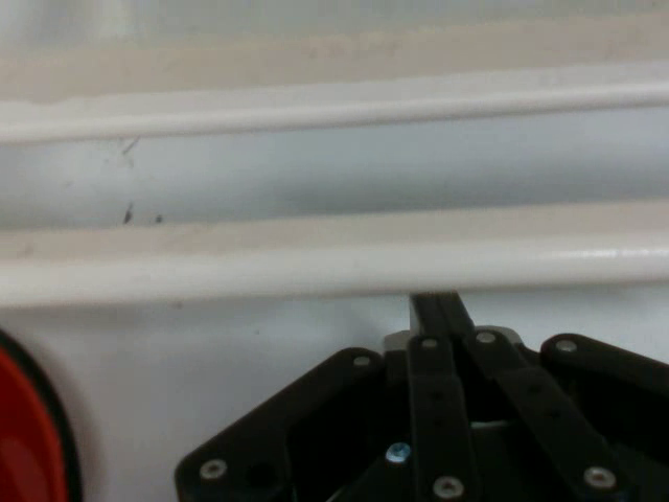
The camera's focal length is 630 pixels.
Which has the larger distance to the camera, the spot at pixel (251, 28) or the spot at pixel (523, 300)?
spot at pixel (251, 28)

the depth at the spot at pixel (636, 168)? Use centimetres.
27.6

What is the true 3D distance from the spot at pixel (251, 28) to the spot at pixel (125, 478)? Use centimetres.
21.6

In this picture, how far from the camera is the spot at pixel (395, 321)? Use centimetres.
26.6

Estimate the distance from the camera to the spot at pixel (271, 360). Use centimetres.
26.6

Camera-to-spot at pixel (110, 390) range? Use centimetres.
26.7

